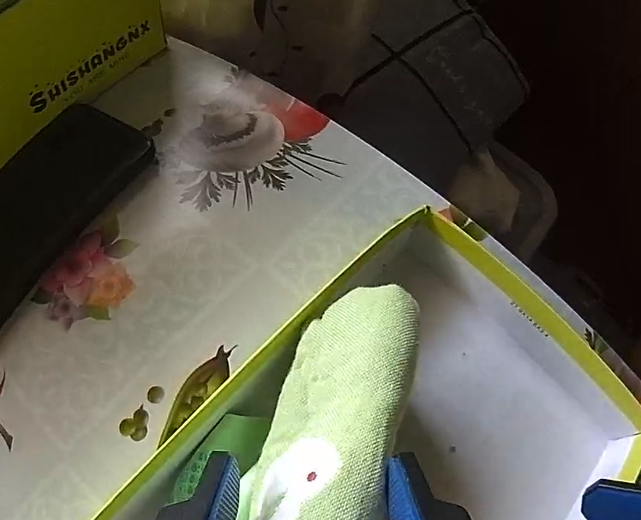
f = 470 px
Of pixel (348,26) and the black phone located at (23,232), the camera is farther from pixel (348,26).
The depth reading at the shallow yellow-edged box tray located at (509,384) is twenty centimetres.
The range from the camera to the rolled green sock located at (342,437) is twelve centimetres.
